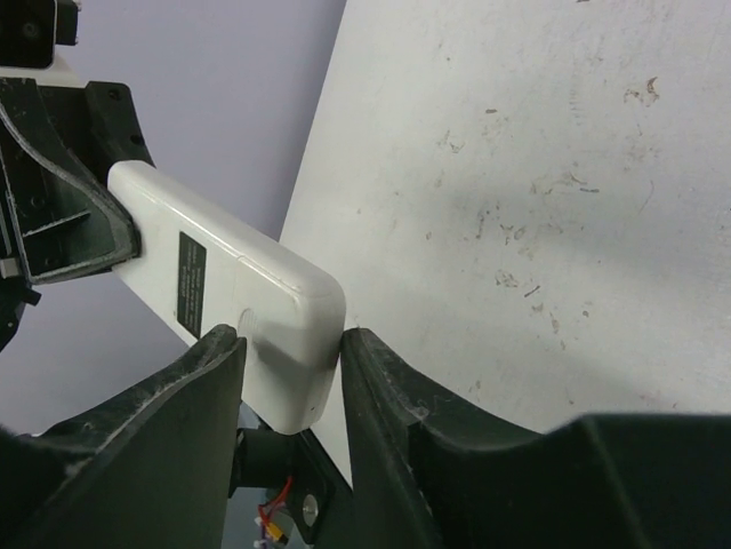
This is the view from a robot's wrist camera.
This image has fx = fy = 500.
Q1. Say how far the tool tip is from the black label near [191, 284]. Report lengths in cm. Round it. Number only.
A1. 5

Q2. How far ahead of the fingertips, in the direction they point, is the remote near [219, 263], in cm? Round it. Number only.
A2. 2

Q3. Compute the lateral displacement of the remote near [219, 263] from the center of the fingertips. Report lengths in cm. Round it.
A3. left: 2

